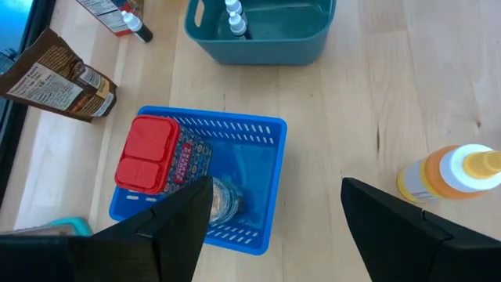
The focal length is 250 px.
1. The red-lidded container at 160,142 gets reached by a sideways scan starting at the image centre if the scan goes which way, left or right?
left
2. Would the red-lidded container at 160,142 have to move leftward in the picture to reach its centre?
no
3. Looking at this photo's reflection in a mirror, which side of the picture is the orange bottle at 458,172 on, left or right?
left
